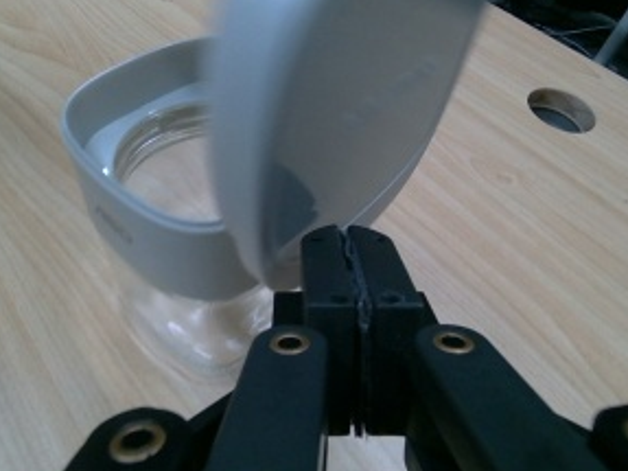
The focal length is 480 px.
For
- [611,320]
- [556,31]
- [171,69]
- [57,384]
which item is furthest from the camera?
[556,31]

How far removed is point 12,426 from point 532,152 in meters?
0.319

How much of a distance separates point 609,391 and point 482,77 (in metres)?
0.235

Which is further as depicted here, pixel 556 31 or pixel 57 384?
pixel 556 31

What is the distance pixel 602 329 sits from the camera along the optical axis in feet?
0.788

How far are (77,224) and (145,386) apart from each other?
0.308ft

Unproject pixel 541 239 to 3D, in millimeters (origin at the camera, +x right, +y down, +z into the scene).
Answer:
(128, 2, 271)

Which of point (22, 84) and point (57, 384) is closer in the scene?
point (57, 384)

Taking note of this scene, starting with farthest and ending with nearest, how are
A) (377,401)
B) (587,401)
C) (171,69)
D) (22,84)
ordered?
(22,84) > (587,401) > (171,69) > (377,401)

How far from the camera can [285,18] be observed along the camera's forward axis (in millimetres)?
77

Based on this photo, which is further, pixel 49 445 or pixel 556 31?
pixel 556 31

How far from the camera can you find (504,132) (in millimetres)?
323

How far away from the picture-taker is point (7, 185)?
244mm

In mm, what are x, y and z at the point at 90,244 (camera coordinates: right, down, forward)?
(-109, 4, 230)

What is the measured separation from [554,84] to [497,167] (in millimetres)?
121

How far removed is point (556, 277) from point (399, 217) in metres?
0.089

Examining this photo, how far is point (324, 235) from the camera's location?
0.365ft

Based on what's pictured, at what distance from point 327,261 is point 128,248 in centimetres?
7.3

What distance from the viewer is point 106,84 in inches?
5.72

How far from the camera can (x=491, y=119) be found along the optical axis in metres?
0.330

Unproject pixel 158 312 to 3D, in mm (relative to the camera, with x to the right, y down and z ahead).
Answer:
(-70, 35, 213)

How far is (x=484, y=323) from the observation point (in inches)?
9.21

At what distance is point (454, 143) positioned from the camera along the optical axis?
31.0 cm
